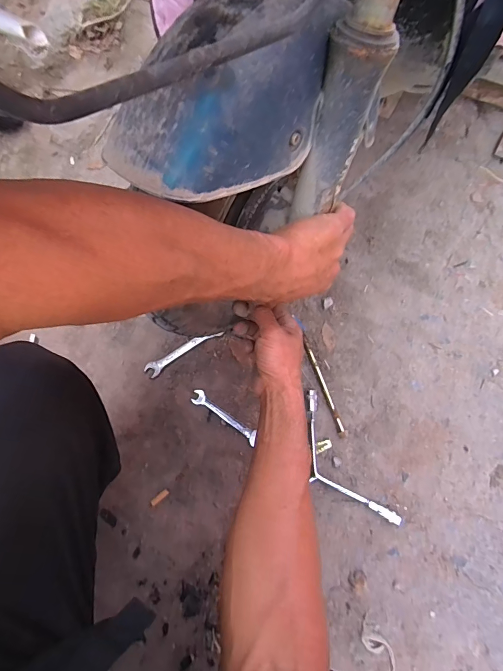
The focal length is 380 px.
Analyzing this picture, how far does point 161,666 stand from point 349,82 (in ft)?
2.48

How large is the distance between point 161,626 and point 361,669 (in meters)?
0.29

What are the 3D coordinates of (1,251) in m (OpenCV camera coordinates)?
(-0.101, -0.034, 0.151)

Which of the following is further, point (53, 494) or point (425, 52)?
point (425, 52)

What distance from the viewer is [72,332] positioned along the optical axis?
70.3cm

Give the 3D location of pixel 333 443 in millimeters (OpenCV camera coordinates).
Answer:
(133, 175, 611)

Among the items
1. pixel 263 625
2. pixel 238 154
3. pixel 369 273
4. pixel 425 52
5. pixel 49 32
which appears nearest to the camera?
pixel 238 154

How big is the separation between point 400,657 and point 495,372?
0.46 m

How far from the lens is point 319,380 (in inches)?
25.14

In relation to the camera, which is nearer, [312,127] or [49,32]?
[312,127]

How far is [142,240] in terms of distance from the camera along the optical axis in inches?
8.00

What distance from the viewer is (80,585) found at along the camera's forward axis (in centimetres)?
36.7

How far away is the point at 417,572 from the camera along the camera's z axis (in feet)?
1.85

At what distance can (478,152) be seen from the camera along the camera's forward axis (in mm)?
756

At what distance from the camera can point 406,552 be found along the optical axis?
57.1 cm

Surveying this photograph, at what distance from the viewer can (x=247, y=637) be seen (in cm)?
30.7

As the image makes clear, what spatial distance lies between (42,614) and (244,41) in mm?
441

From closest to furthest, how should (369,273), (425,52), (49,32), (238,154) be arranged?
(238,154) → (425,52) → (369,273) → (49,32)

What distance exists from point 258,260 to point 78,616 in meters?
0.38

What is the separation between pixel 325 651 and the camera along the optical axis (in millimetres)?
304

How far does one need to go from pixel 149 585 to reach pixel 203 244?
56.2cm

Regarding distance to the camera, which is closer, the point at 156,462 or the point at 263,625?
the point at 263,625

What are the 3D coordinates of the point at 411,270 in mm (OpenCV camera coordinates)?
(294, -120, 690)
